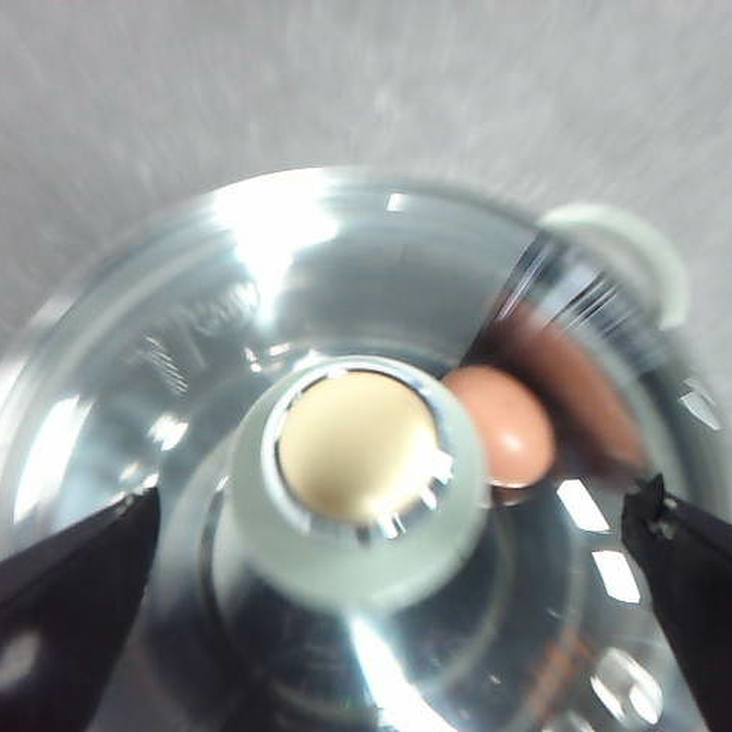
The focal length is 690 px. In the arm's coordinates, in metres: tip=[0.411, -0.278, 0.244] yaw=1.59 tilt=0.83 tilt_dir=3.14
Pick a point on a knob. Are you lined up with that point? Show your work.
Knob: at (357, 455)
Where the gripper would land, going straight down: (391, 562)
Gap right in the picture: about -0.009 m
Gap up in the picture: about 0.023 m
Picture right, in the arm's axes = (cos(yaw), sin(yaw)) = (cos(1.59), sin(1.59)) = (-0.019, 1.000)
Picture up, in the arm's axes = (-sin(yaw), cos(yaw)) = (-1.000, -0.019)
Move = gap right * picture right + gap up * picture up = -0.009 * (-0.019, 1.000) + 0.023 * (-1.000, -0.019) = (-0.023, -0.009) m
New position = tip + move = (0.411, -0.278) + (-0.023, -0.009) = (0.388, -0.287) m
Length of the move = sqrt((-0.023)^2 + (-0.009)^2) = 0.025 m
Lined up (within 0.02 m)? 0.025 >= 0.02, so no
